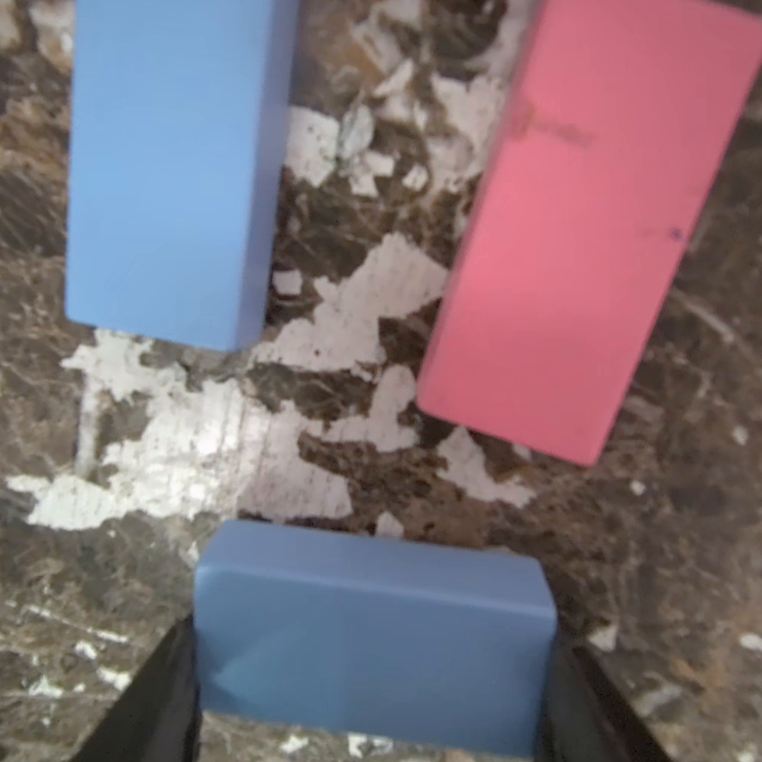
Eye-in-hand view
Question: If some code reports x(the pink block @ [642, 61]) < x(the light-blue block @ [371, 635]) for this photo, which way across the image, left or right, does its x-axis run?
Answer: left

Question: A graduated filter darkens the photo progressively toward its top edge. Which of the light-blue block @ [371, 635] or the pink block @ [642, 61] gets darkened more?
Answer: the pink block

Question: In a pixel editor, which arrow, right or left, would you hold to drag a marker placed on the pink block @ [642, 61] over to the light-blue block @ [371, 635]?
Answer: left

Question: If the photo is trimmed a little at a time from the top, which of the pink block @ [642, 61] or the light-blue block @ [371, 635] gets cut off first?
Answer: the pink block

